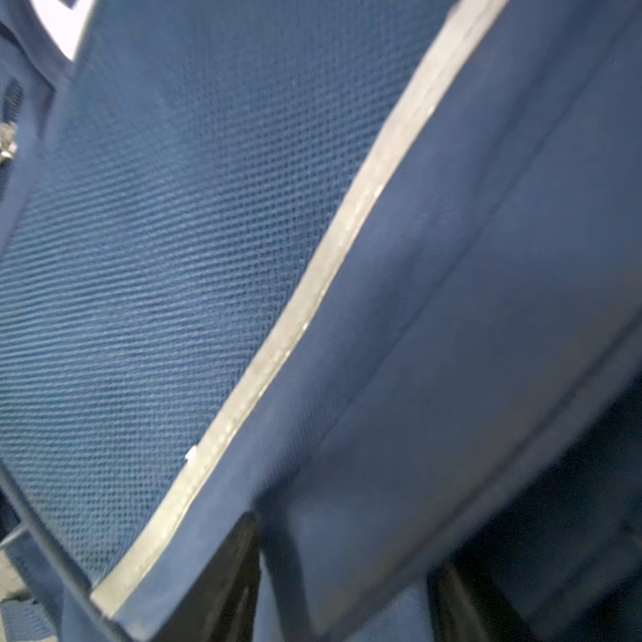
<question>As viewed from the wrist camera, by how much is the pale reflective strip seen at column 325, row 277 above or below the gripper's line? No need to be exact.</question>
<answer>Up 6 cm</answer>
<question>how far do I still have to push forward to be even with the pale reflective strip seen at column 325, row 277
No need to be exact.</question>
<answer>2 cm</answer>
